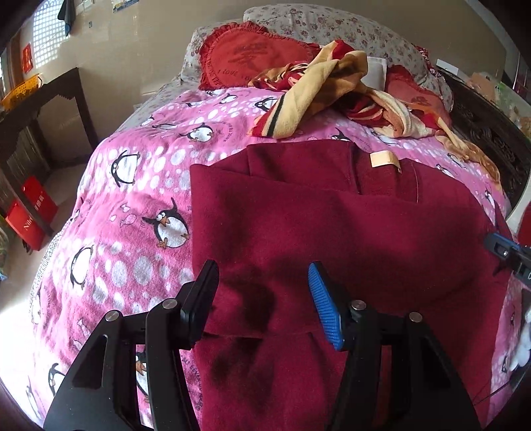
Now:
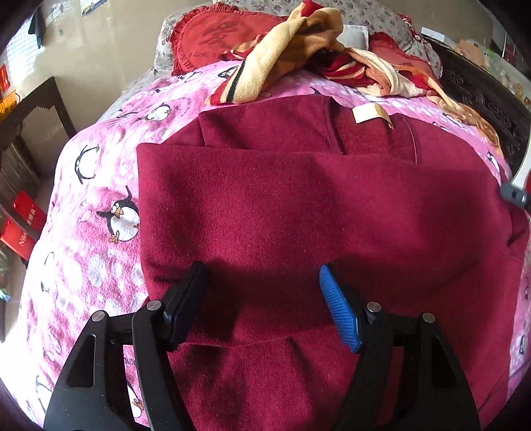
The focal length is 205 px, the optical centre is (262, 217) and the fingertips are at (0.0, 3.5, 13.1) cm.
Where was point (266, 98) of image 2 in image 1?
[300, 136]
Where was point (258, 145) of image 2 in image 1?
[294, 179]
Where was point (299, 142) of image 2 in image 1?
[327, 180]
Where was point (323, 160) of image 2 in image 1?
[345, 197]
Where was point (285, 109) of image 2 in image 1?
[318, 151]
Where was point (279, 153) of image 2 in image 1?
[311, 188]
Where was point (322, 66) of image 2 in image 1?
[347, 108]
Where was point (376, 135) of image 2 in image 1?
[387, 179]
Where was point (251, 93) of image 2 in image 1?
[288, 131]
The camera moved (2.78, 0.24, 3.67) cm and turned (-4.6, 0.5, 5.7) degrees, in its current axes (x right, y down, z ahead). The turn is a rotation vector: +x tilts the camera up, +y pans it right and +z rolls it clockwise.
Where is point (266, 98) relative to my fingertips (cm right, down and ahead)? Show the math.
In image 1: (300, 136)
Lens distortion: noticeable, but triangulation still works here
Corrected for the turn = (300, 136) rotated by (4.6, -0.5, -5.7) degrees = (290, 113)
Parallax in x = 290 - 266 = 24 px
Pixels from centre = 290 - 262 = 28 px
Depth = (focal length · move right - pixels from centre · move ahead) / parallax = (205 · 2.78 - 28 · 3.67) / 24 = (569.9 - 102.76) / 24 = 467.14 / 24 = 19.5 cm
Right of the camera ≈ 0.5 cm
Down from the camera ≈ -12.9 cm
From the fingertips = (right, down, depth) - fingertips = (0.5, -12.9, 19.5) - (0.0, 3.5, 13.1) = (0.5, -16.4, 6.4) cm
Between the fingers? no
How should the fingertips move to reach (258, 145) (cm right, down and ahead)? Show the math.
In image 1: (294, 179)
Lens distortion: small
Corrected for the turn = (294, 179) rotated by (4.6, -0.5, -5.7) degrees = (288, 159)
Parallax in x = 288 - 258 = 30 px
Pixels from centre = 288 - 262 = 26 px
Depth = (focal length · move right - pixels from centre · move ahead) / parallax = (205 · 2.78 - 26 · 3.67) / 30 = (569.9 - 95.42) / 30 = 474.48 / 30 = 15.8 cm
Right of the camera ≈ -0.4 cm
Down from the camera ≈ -5.8 cm
From the fingertips = (right, down, depth) - fingertips = (-0.4, -5.8, 15.8) - (0.0, 3.5, 13.1) = (-0.4, -9.3, 2.7) cm
Between the fingers? no
